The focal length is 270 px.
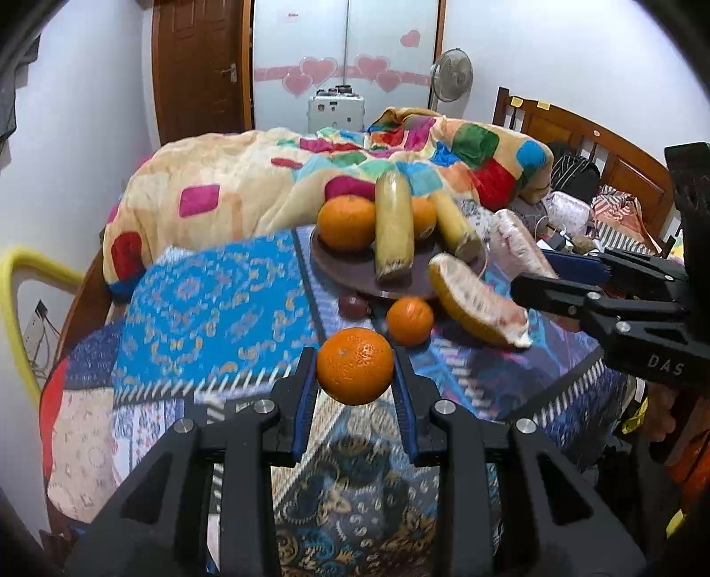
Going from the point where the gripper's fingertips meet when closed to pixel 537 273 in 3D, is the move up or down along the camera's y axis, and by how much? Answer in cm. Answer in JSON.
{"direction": "up", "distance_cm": 4.2}

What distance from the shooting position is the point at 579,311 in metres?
0.094

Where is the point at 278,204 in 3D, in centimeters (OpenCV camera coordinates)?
(-14.8, -15.7, 49.3)

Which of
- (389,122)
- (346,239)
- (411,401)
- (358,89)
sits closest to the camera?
(411,401)

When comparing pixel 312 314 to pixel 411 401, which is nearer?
pixel 411 401

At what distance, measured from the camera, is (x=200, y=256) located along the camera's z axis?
0.290 meters

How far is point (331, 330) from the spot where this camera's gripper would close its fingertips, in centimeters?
9.2

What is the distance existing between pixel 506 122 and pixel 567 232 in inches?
39.90

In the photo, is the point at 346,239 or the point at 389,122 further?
the point at 389,122

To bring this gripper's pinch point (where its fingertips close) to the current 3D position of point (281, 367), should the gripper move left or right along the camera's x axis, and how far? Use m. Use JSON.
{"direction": "left", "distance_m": 0.055}

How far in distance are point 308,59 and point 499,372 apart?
2139 mm

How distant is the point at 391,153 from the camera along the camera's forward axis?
2.356ft

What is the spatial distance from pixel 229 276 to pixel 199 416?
6.10 inches

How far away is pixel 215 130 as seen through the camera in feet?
6.459

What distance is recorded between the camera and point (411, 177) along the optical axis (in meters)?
0.617

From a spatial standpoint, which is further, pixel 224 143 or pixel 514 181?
pixel 224 143

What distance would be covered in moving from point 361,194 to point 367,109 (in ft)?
5.839

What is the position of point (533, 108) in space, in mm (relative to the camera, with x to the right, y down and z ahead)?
(1006, -1009, 1053)

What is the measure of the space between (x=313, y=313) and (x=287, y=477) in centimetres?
13.9

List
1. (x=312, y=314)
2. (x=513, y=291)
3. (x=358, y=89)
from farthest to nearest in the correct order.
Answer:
(x=358, y=89) → (x=312, y=314) → (x=513, y=291)

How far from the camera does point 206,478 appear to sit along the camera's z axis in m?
0.055

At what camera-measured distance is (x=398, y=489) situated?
12.4cm

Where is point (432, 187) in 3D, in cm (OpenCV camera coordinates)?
(18.2, -23.3, 60.1)

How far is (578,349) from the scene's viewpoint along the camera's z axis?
0.648 ft

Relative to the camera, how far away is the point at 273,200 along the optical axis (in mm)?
499

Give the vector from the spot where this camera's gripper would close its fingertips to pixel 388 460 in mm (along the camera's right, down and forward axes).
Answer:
(20, 70, 9)

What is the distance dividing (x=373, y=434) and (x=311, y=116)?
1.783m
